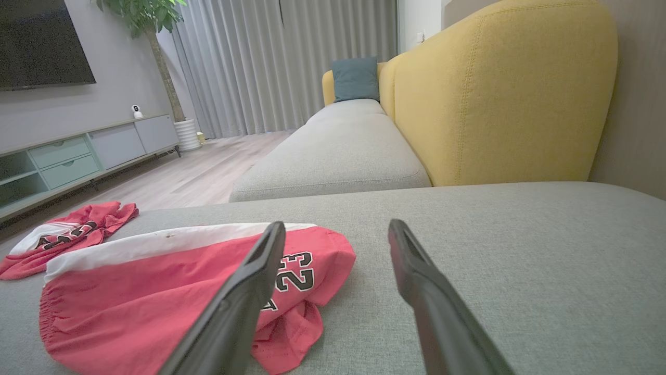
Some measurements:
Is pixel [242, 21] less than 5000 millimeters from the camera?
yes

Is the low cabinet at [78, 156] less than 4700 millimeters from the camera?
yes

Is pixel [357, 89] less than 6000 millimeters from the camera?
yes

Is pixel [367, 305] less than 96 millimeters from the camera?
no

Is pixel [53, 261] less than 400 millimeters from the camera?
yes

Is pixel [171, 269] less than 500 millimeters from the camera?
yes

